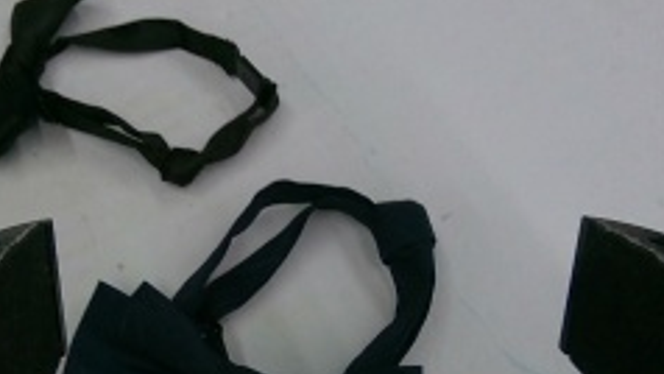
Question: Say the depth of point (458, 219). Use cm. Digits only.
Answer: 22.7

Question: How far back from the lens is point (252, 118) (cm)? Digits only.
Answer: 23.8

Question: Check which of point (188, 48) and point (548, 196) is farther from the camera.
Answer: point (188, 48)

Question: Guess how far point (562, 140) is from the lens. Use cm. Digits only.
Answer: 24.6

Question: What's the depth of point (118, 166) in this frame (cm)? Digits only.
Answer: 23.8

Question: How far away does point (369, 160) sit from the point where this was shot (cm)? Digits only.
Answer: 24.1

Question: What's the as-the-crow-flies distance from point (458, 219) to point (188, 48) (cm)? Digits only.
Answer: 13.8

